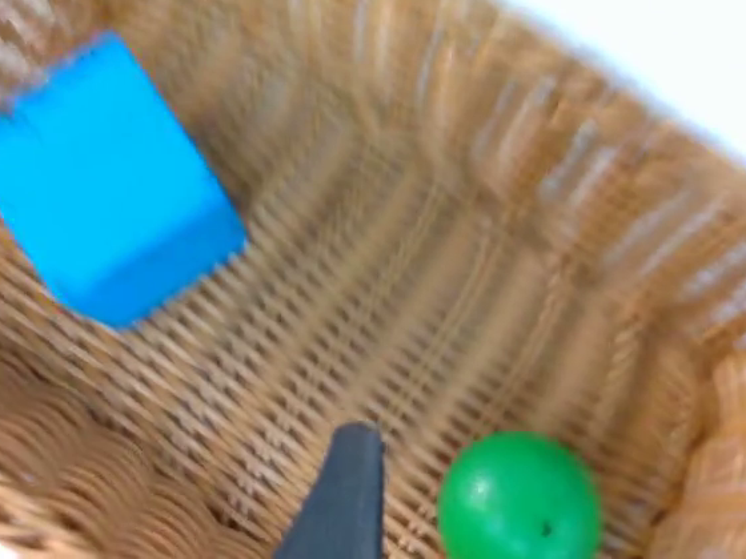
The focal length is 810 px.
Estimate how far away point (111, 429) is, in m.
0.260
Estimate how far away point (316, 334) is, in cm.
26.2
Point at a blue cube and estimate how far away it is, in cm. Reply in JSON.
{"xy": [103, 181], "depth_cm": 21.3}
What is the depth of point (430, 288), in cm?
26.5
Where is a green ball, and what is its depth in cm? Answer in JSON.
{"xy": [518, 499], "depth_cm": 21.9}
